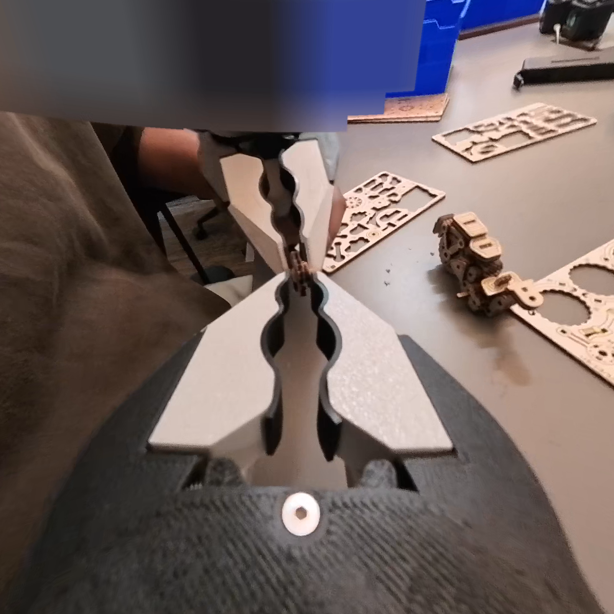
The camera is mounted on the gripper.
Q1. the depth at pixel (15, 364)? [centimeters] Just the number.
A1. 15.9

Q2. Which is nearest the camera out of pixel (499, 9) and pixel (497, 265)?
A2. pixel (497, 265)

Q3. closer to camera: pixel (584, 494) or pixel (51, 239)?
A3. pixel (584, 494)

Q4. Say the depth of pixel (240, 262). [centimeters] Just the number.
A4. 147.2

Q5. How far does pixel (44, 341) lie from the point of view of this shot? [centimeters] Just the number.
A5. 18.1

